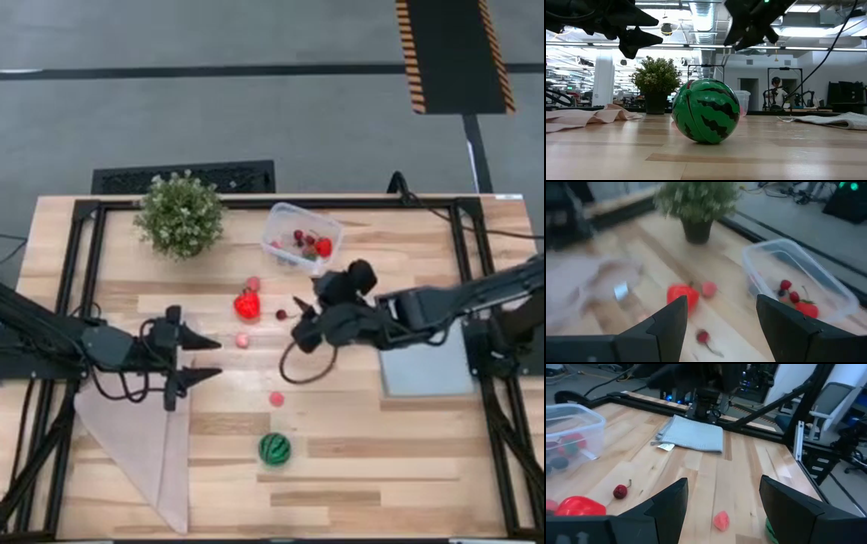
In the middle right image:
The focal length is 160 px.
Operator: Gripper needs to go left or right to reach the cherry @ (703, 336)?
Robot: Left
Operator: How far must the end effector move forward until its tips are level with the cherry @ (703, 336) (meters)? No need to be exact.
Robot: 0.12 meters
